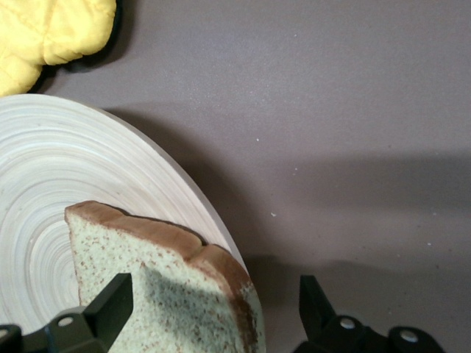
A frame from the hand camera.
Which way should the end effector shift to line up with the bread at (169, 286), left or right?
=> That's left.
